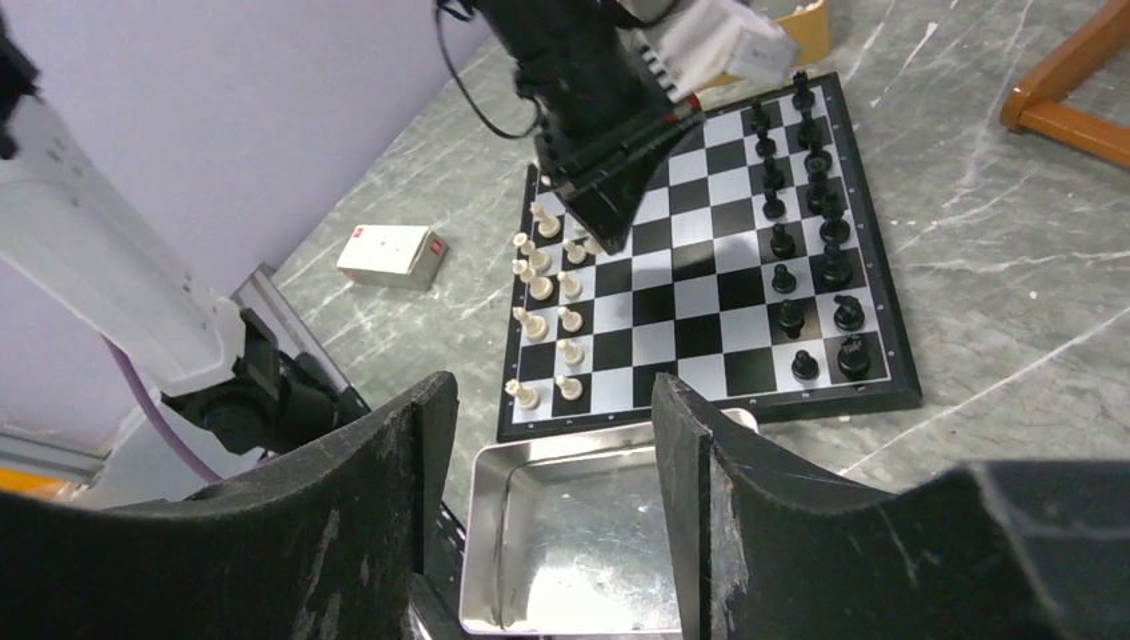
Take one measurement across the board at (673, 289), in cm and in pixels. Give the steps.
Actual span ≈ 28.4 cm
Endpoints: (508, 332), (881, 237)
Span in the image = √((881 − 508)² + (332 − 237)²) = 385 px
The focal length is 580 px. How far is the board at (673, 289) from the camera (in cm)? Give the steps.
Distance from the camera = focal length × actual span / span in the image = 580 × 28.4 / 385 = 42.8 cm
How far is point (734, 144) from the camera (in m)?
0.469
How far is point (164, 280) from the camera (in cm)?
35.5
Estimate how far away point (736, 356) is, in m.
0.384
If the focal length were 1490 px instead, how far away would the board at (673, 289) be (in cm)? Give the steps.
Distance from the camera = focal length × actual span / span in the image = 1490 × 28.4 / 385 = 109.9 cm
